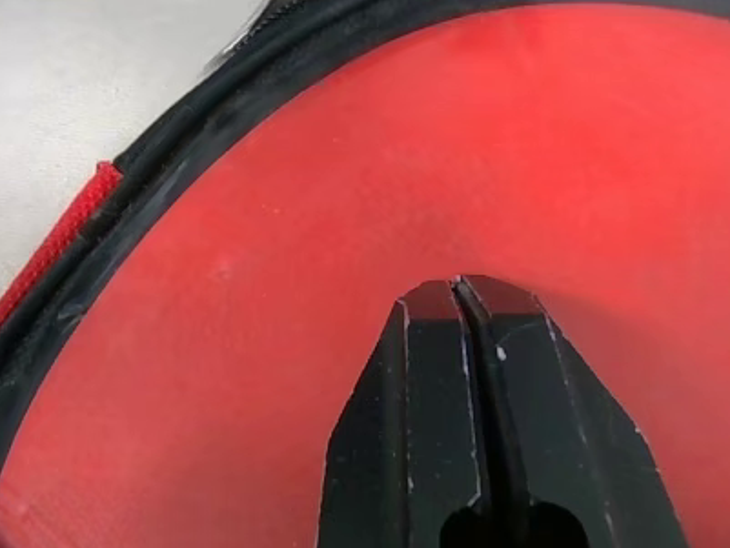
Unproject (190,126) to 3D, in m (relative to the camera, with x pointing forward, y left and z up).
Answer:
(0.112, 0.027, 0.023)

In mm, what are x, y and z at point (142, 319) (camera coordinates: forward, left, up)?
(104, 32, -6)

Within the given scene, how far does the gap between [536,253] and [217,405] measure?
5.1 centimetres

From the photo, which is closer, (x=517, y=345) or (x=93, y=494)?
(x=517, y=345)

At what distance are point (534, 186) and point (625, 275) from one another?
19 mm

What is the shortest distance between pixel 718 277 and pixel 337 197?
0.187 feet

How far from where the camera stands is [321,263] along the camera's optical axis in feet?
0.350

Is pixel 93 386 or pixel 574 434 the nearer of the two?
pixel 574 434

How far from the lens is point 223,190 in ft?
0.357

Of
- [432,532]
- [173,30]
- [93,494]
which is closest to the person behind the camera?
[432,532]

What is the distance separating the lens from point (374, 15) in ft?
0.381

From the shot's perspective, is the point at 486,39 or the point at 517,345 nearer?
the point at 517,345

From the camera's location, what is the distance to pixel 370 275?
0.106 m

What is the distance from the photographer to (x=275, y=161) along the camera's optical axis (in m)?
0.110

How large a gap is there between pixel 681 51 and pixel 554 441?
0.077 metres

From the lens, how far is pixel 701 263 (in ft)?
0.342

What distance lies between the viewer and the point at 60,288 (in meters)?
0.104

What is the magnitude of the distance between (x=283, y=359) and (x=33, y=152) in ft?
0.210

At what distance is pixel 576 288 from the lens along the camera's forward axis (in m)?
0.104

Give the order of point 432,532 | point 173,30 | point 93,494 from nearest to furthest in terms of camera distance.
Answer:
point 432,532, point 93,494, point 173,30

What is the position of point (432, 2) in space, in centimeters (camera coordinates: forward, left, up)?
(11.6, -1.1, 4.5)

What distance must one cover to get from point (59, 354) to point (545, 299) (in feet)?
0.228

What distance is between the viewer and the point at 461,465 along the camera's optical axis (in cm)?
6.4
